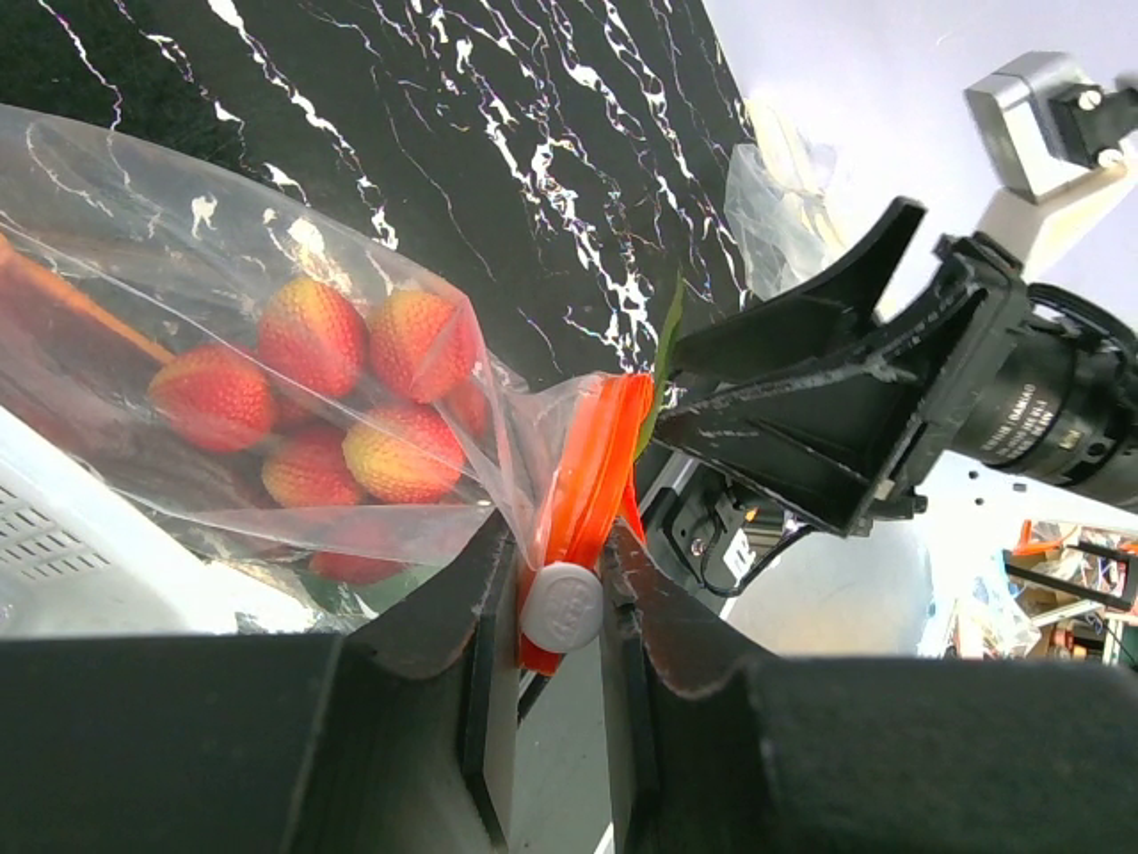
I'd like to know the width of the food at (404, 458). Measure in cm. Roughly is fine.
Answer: Just about 4cm.
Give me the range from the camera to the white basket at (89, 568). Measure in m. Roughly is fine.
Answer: Estimated at 0.22m.
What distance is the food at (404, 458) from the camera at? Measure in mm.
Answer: Looks like 228mm.
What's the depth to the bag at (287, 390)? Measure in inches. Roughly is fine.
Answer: About 9in from the camera.
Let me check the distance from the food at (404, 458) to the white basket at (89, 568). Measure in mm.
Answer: Around 106mm, point to point.
